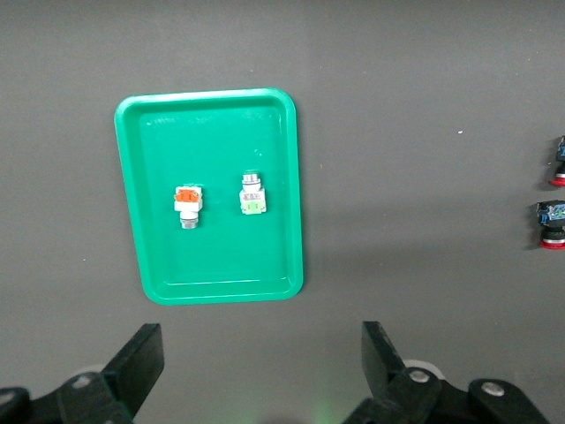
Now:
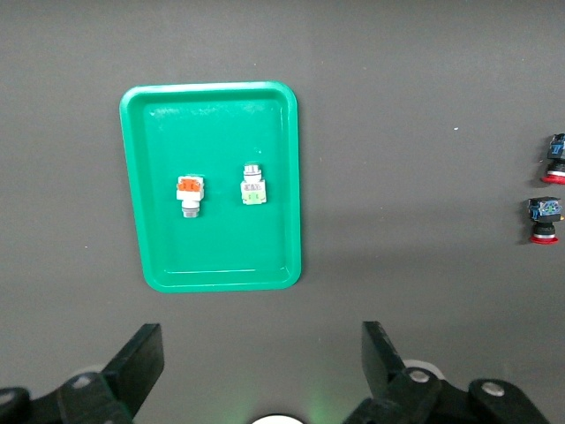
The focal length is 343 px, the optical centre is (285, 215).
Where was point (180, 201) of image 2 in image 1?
[178, 212]
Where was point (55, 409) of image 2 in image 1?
on the gripper
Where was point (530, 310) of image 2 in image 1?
[540, 317]
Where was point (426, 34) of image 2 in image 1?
[428, 36]
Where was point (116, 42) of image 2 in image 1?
[109, 52]
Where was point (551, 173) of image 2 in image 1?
[560, 176]
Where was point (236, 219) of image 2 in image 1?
[235, 229]
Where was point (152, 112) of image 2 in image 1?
[148, 122]
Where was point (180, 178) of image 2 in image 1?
[178, 189]
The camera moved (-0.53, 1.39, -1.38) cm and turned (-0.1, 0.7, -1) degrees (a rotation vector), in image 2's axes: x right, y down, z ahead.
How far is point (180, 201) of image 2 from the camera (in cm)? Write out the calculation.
Same point in image 1: (178, 212)
Lens distortion: small
Without the rotation = (178, 212) rotated by (0.1, -0.7, 1) degrees = (173, 209)
Shift in y = 209 - 201 = 8 px, too small to triangulate
Depth by eye ≈ 56.8 cm
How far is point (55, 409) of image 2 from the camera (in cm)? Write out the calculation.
Same point in image 1: it moves with the camera, so can't triangulate
Depth by eye ≈ 9.9 cm
